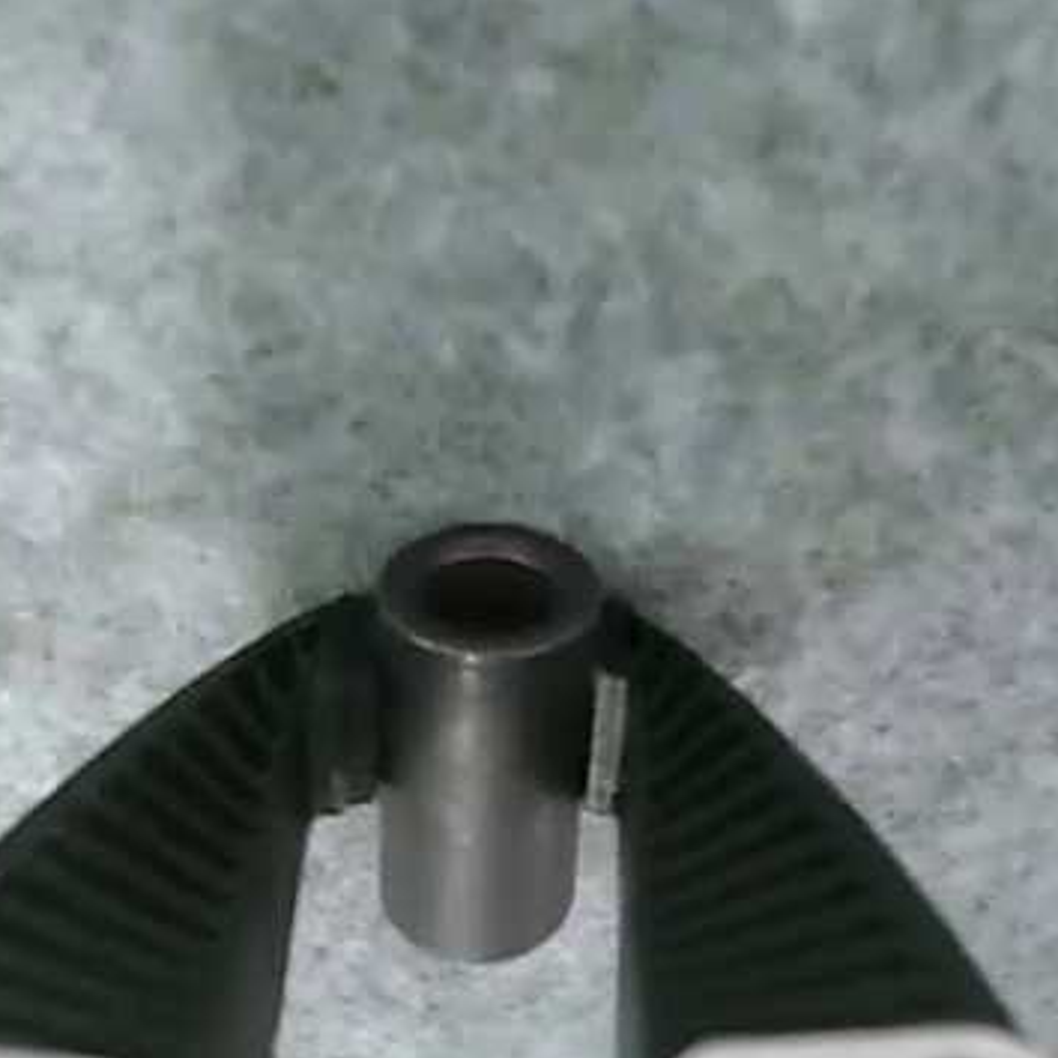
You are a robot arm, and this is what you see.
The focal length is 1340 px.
Q: Report the depth value at the dark grey metal cylinder sleeve. Measure in inches. A rough figure will do.
A: 4 inches
